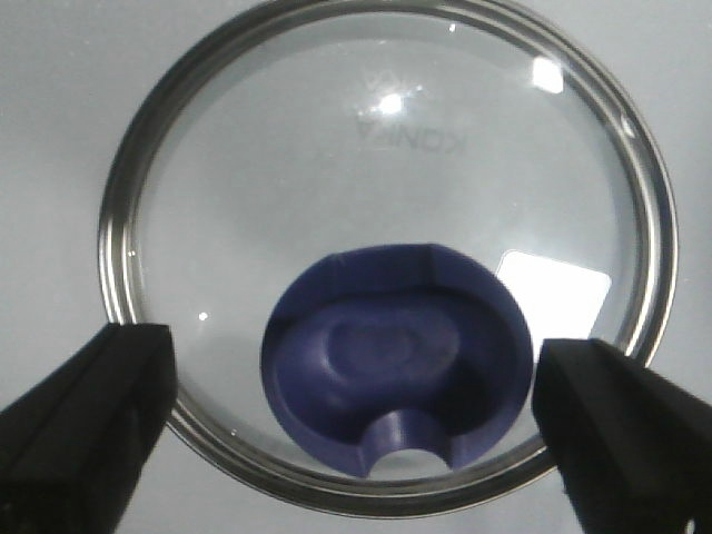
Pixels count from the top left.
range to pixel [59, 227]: 0.178 m.
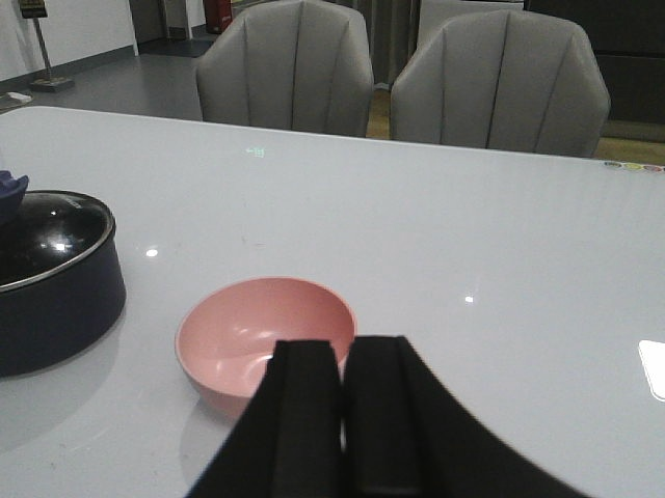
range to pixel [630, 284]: 0.535 m.
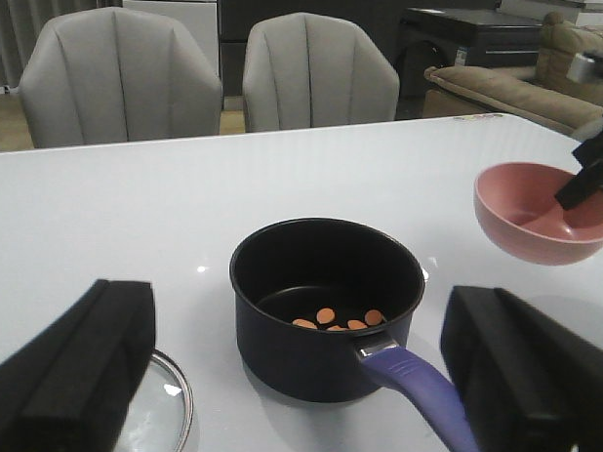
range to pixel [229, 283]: 0.530 m.
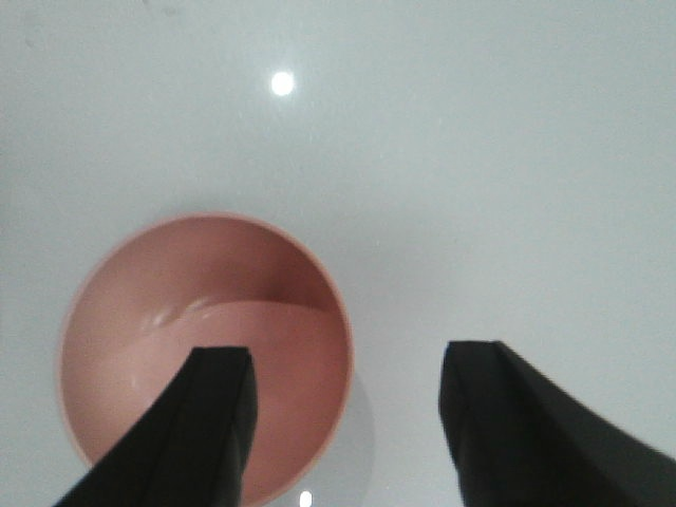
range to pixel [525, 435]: 0.085 m.
